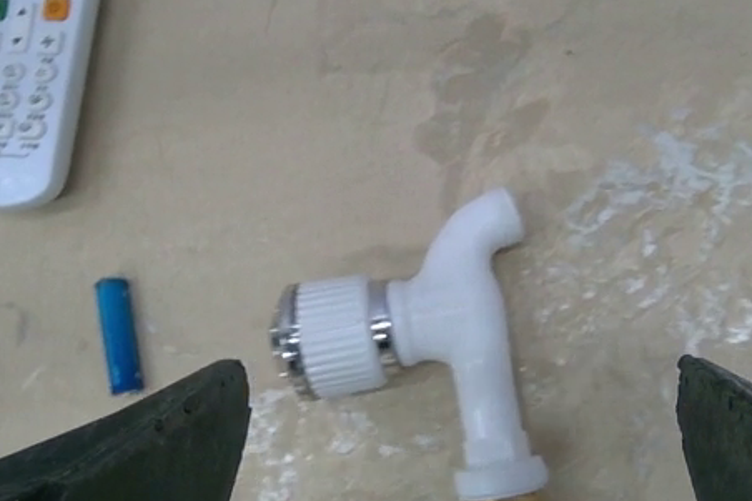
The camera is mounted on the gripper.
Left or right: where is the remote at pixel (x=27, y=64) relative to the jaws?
left
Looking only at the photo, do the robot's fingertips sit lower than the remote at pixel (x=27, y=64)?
yes
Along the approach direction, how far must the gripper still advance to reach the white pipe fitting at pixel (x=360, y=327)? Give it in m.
0.050 m
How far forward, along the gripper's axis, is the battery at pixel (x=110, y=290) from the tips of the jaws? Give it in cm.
8.7 cm
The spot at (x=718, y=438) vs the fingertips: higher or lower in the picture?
lower
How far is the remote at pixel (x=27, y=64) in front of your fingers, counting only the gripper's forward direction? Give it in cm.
15.5 cm
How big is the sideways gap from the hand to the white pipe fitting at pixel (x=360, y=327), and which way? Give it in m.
left 0.031 m
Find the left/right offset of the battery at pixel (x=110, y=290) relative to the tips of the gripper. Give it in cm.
left 12.9 cm
